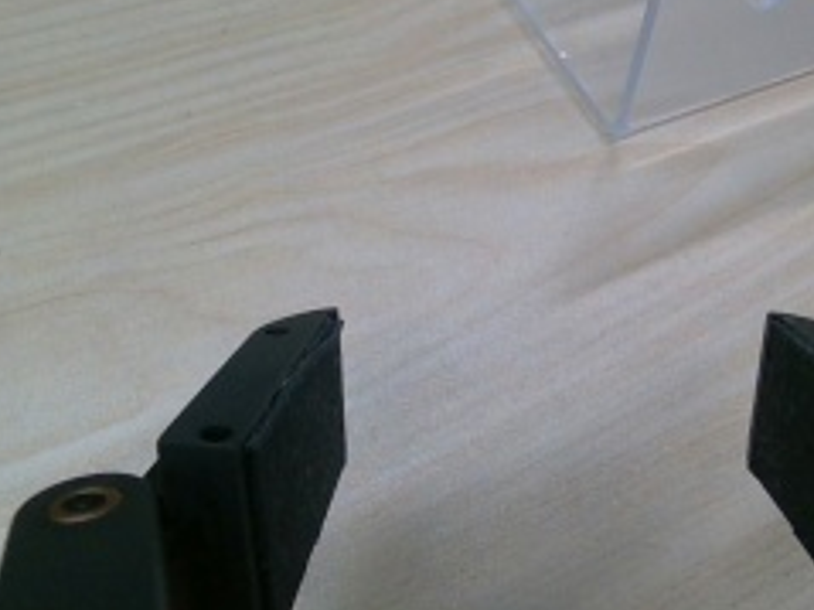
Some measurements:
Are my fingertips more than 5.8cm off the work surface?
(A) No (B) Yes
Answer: A
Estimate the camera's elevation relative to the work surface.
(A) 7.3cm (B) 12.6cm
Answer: B
